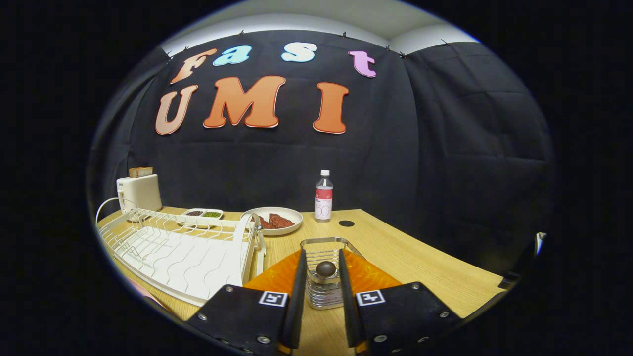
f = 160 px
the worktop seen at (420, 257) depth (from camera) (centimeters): 28
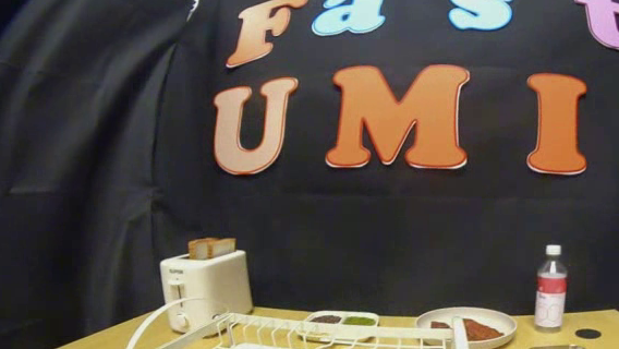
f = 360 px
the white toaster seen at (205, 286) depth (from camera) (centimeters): 62
